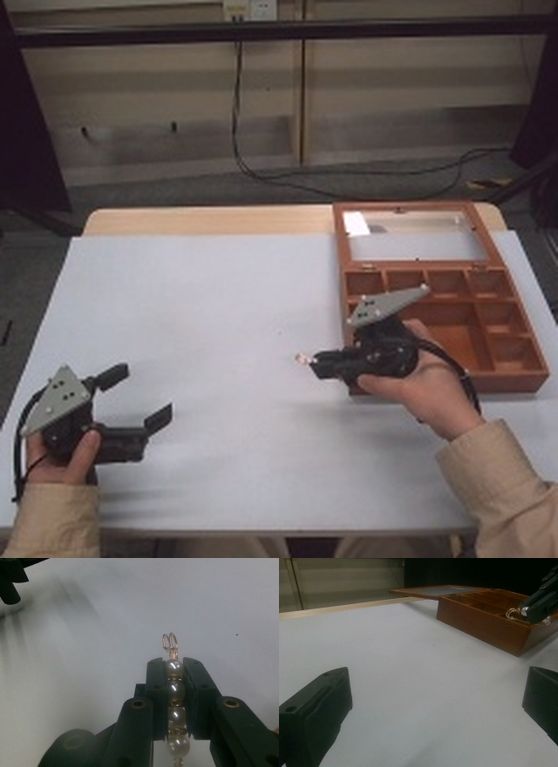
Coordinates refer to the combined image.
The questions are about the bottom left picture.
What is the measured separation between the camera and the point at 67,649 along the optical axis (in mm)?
252

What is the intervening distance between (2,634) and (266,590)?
1.247 feet

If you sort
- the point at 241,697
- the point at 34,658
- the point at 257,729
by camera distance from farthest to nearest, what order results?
the point at 34,658
the point at 241,697
the point at 257,729

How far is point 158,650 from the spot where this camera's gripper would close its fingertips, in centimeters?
10.8

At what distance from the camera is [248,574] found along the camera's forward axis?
0.836 feet

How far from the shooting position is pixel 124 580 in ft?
1.02

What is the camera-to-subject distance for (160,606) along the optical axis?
10.16 inches

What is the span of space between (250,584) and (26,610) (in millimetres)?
344

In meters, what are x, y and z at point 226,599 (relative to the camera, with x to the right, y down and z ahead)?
(0.113, -0.083, 0.238)

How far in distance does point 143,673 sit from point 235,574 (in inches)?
7.93

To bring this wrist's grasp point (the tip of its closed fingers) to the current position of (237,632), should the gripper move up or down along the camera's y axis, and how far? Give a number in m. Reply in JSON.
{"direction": "up", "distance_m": 0.041}

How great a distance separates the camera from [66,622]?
28.4 centimetres

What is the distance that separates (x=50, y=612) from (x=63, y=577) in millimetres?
94

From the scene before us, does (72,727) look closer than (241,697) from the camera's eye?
No

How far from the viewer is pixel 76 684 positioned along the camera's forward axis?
21.7 cm

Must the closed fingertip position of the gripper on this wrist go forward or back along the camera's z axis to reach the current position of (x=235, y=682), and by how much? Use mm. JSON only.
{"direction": "forward", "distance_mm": 63}

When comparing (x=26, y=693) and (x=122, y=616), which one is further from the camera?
(x=122, y=616)

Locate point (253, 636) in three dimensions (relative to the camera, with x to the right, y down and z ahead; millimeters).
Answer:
(126, -29, 197)

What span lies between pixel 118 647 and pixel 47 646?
0.337ft

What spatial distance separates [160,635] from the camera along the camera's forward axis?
229mm

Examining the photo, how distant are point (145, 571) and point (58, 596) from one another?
0.490ft

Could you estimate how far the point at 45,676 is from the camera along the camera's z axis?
0.23m

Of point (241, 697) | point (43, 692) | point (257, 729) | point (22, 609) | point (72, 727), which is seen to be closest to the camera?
point (257, 729)

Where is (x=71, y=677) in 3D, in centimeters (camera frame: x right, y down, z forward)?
(-7.6, 1.7, 22.4)

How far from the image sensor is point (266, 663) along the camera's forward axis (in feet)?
0.58

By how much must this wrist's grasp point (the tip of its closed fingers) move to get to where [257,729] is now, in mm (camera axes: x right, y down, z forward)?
(16, 13, -59)

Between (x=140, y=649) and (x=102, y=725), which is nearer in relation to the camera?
(x=102, y=725)
